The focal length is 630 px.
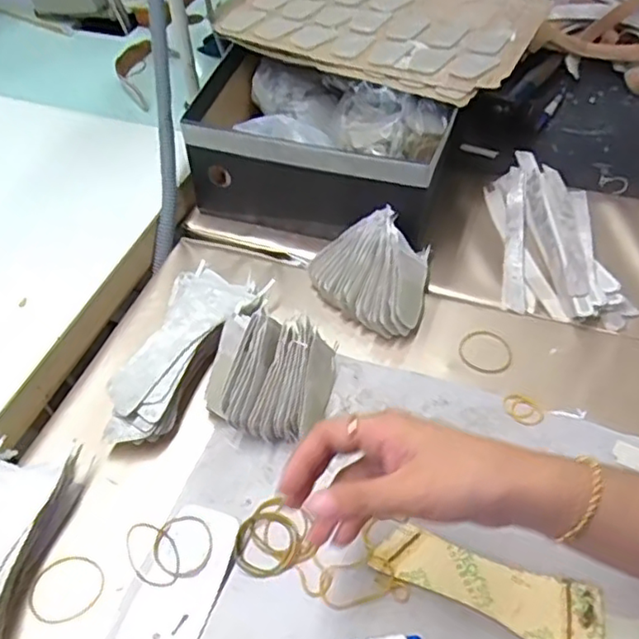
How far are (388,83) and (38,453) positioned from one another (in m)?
0.46

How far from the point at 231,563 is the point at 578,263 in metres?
0.40

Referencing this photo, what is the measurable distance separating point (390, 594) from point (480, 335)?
0.24 m

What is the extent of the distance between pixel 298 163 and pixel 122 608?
15.38 inches

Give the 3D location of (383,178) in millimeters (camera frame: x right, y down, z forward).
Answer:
(57, -126, 567)

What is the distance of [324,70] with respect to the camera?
654 millimetres

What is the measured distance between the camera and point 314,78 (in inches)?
26.99

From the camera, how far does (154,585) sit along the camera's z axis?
0.44m

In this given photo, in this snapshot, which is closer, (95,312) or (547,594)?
(547,594)

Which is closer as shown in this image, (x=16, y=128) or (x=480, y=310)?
(x=480, y=310)

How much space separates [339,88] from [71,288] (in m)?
0.34

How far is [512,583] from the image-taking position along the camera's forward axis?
42.7 centimetres

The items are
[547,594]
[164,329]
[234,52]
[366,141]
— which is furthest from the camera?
[234,52]

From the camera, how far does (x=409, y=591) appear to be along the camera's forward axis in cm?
42.9

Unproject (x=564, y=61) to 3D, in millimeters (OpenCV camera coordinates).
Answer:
(298, -314, 770)

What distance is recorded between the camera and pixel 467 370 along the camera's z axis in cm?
54.4

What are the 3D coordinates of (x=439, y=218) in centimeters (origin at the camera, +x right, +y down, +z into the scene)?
(12.8, -10.8, 67.2)

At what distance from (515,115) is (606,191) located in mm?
133

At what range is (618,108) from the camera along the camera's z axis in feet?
2.47

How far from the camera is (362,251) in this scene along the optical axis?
23.01 inches

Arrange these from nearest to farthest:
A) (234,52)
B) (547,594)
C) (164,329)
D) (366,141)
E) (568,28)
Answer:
(547,594) → (164,329) → (366,141) → (234,52) → (568,28)

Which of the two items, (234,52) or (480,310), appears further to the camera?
(234,52)

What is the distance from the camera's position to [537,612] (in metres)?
0.41
